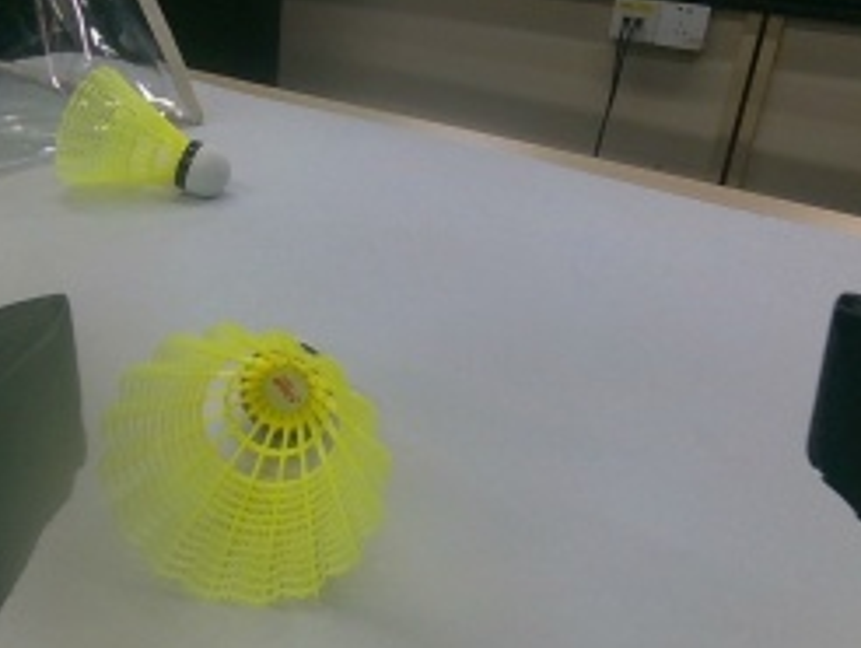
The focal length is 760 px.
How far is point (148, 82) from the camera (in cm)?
48.5
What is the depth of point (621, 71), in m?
1.354
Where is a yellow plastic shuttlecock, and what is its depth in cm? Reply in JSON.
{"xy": [250, 488], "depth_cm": 17.6}
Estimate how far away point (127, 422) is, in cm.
17.5
